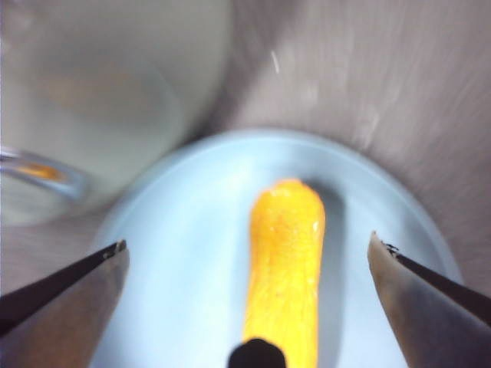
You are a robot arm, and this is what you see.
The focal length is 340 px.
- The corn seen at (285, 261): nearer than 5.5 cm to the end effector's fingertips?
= yes
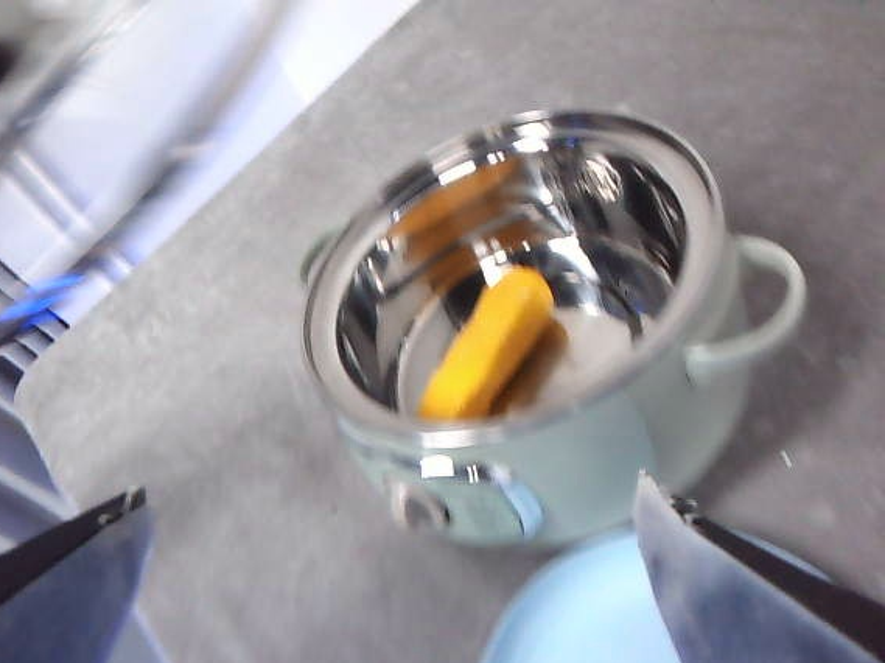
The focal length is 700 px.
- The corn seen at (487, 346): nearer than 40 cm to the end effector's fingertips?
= yes
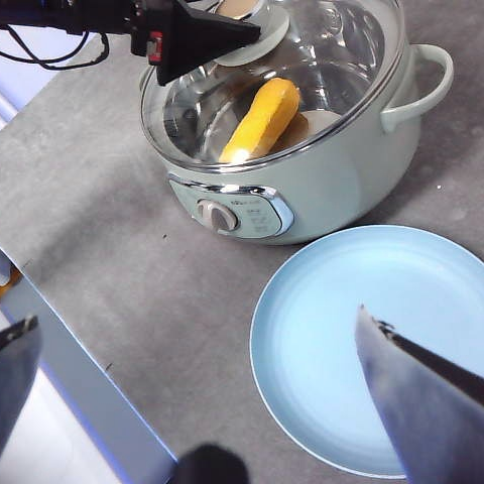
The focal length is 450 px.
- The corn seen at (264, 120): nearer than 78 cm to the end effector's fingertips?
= yes
